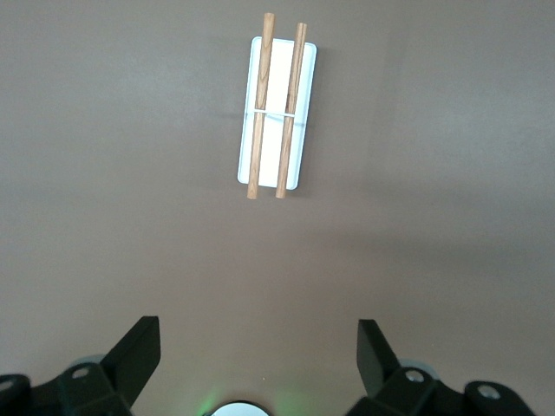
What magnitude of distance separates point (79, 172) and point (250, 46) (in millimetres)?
381

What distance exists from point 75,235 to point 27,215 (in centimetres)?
9.6

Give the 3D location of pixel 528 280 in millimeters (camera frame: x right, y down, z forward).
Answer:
(467, 129, 626)

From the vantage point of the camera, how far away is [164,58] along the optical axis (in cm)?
56.3

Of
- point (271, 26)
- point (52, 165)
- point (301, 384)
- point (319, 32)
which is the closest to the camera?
point (271, 26)

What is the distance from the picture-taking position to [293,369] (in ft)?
2.251

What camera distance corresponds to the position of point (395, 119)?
57.0cm

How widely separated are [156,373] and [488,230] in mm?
715

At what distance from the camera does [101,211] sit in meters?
0.627

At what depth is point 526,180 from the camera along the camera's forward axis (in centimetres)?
58.5

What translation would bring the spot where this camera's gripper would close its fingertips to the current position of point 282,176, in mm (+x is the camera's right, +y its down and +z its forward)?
(13, -115, 337)

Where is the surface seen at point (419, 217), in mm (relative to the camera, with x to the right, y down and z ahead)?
(252, 11, 607)

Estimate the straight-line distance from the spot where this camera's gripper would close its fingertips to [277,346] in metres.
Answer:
0.552

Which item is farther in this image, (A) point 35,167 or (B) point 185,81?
(A) point 35,167

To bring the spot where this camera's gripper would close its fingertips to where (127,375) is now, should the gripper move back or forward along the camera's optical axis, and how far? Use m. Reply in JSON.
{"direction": "back", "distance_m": 0.043}

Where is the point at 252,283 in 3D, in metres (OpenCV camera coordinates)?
(-0.053, 0.139, 0.647)

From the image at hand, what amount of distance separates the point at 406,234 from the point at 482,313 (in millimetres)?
225

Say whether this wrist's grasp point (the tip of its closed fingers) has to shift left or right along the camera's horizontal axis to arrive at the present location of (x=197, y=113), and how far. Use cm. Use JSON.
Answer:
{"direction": "left", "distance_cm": 13.3}

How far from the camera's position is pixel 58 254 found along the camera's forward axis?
649 millimetres

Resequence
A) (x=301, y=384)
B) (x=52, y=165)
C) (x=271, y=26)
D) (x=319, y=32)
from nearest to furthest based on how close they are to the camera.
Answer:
(x=271, y=26), (x=319, y=32), (x=52, y=165), (x=301, y=384)

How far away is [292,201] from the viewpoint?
23.95 inches

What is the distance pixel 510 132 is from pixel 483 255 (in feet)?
0.731

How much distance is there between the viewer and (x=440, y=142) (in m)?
0.576

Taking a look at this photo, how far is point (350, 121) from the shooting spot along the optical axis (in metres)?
0.574

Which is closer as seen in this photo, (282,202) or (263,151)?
(263,151)

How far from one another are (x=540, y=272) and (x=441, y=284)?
18.2cm
